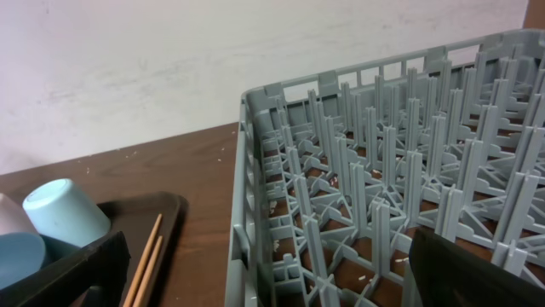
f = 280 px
Direction to move the gripper sideways, toward the brown tray at pixel 133,212: left.
In image coordinates, the light-blue cup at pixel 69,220 lies on the following side of the gripper: left.
